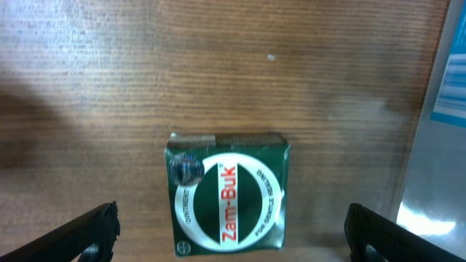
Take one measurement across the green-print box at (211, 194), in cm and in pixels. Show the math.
True size ≈ 6.1 cm
Endpoints: (169, 195), (286, 194)
Apparent size = √((286 - 169)² + (195 - 194)²) = 117 px
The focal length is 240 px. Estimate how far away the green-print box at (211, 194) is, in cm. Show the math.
Depth = focal length × true size / apparent size = 240 × 6.1 / 117 = 12.5 cm
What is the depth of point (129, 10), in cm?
11.9
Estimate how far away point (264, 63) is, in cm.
13.2
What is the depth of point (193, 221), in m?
0.124
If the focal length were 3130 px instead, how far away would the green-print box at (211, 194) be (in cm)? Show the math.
Depth = focal length × true size / apparent size = 3130 × 6.1 / 117 = 163.2 cm
